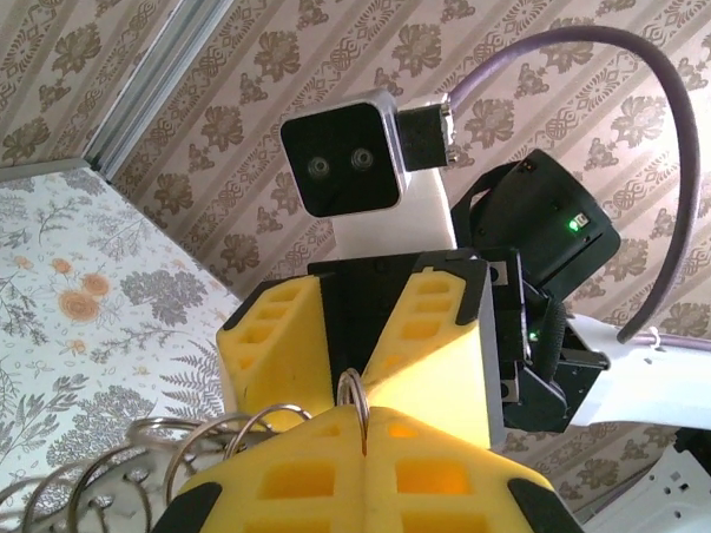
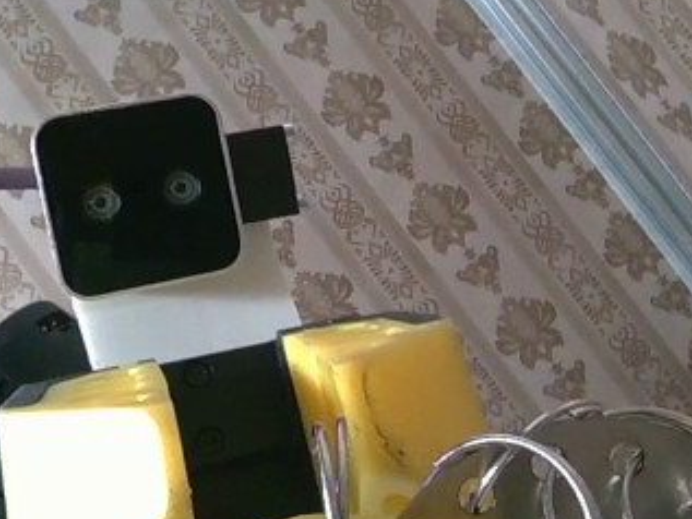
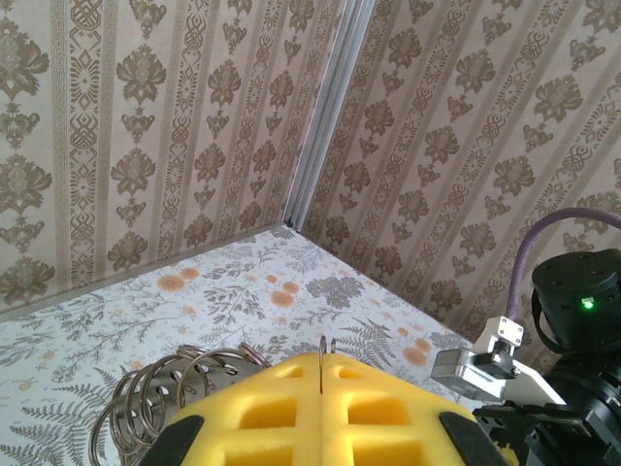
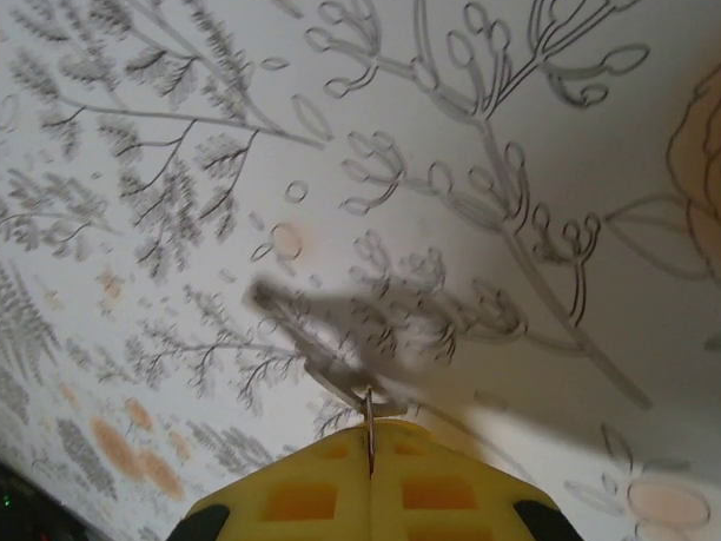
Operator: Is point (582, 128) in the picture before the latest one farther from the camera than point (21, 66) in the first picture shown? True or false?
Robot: true
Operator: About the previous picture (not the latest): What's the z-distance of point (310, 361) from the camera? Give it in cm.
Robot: 8.5
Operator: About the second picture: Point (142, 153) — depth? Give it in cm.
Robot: 19.0
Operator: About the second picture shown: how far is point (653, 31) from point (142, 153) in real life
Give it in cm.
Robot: 62.4
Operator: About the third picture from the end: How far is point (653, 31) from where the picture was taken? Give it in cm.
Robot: 70.9
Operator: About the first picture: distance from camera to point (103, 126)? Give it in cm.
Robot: 67.8
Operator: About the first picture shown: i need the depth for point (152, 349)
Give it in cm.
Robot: 50.2
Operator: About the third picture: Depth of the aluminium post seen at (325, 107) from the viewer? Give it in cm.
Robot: 81.8
